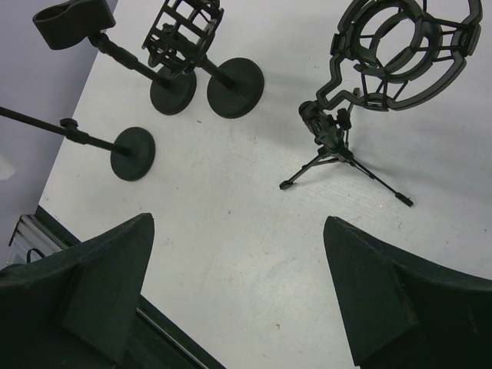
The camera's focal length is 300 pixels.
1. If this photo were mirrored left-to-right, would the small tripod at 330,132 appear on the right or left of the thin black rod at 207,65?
left
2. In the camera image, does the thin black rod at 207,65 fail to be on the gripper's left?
no
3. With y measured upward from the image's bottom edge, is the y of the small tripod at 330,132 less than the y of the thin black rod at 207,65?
yes
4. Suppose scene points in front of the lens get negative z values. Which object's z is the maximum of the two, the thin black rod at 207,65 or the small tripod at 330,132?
the small tripod
